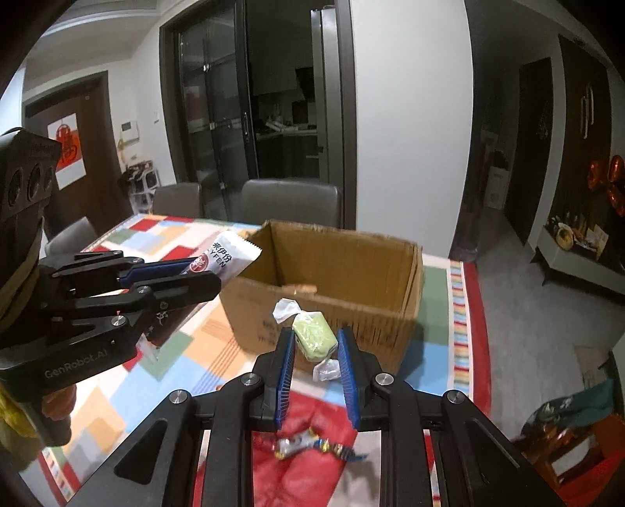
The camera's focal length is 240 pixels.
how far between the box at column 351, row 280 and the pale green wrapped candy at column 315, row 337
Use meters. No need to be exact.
That's roughly 0.26m.
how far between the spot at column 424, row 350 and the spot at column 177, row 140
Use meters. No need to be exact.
That's roughly 2.22m.
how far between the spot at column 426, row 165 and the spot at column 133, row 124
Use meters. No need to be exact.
That's roughly 2.56m.
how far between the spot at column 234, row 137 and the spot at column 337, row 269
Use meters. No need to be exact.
That's roughly 1.59m.
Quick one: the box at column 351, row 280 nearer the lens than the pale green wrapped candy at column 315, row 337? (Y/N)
N
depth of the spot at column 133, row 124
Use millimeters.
Close to 1521mm.
